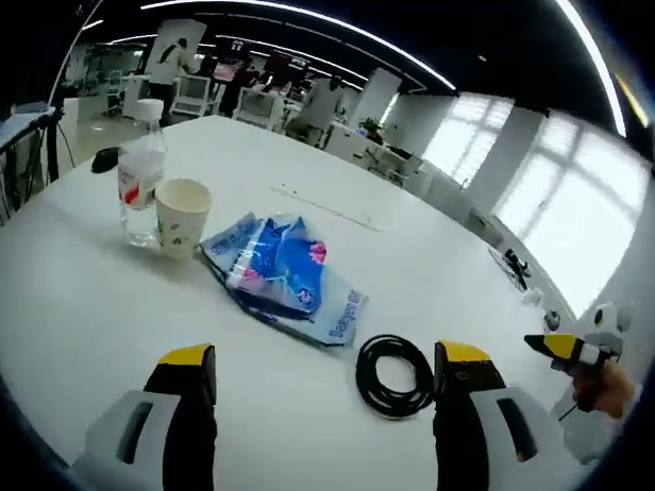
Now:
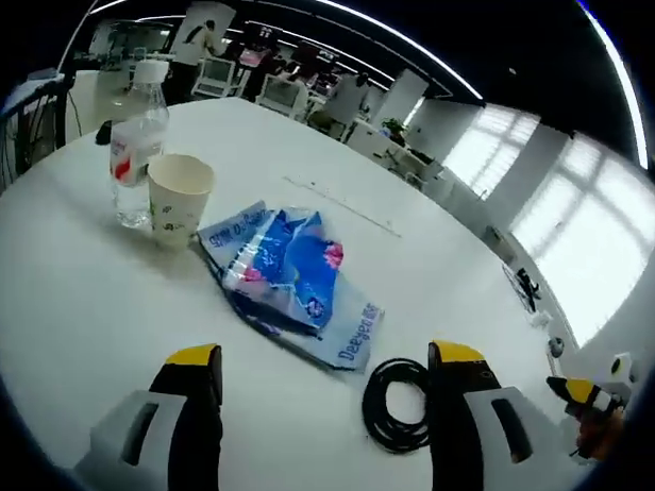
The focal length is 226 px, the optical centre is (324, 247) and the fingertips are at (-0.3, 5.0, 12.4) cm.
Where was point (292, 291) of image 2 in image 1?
[284, 283]
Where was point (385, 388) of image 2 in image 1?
[374, 361]
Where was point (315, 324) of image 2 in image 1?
[306, 309]
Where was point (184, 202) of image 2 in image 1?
[189, 219]
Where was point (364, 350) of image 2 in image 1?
[351, 328]
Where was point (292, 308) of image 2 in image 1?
[286, 298]
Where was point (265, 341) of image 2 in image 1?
[265, 327]
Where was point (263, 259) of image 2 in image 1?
[258, 261]
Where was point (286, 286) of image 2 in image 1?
[279, 279]
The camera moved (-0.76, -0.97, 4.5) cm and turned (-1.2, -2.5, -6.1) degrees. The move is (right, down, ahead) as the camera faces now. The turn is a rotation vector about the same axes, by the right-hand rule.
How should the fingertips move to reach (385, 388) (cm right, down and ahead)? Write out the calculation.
Same point in image 1: (374, 361)
Lens distortion: too large to triangulate
Estimated depth: about 19.4 cm
Right of the camera: about 6.3 cm
Down from the camera: about 14.6 cm
Offset = (right, down, depth) - fingertips = (6.3, 14.6, 19.4) - (-0.3, 5.0, 12.4) = (6.6, 9.6, 7.0) cm
Would closing now pinch that exact spot? no
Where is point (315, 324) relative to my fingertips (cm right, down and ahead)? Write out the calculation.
Same point in image 1: (306, 309)
Lens distortion: small
With the camera's turn undone = (306, 309) rotated by (1.2, 2.5, 6.1) degrees = (310, 302)
Shift in y = 302 - 324 = -22 px
Pixels from centre = 302 - 247 = 55 px
Depth = (focal length * move down - pixels from centre * move ahead) / shift = (226 * (-0.97) - 55 * 4.5) / (-22) = (-219.22 - 247.5) / (-22) = -466.72 / (-22) = 21.2 cm
Right of the camera: about -0.9 cm
Down from the camera: about 7.6 cm
Offset = (right, down, depth) - fingertips = (-0.9, 7.6, 21.2) - (-0.3, 5.0, 12.4) = (-0.6, 2.6, 8.8) cm
Would closing now pinch that exact spot? no
